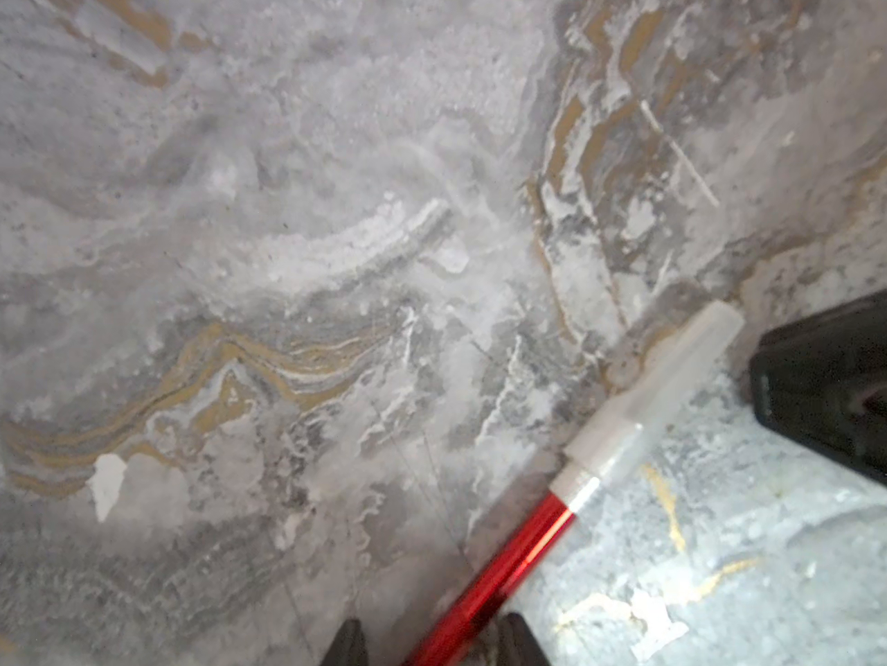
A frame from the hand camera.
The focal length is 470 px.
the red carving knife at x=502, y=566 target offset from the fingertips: right: 1.4 cm / up: 1.1 cm / forward: 0.6 cm
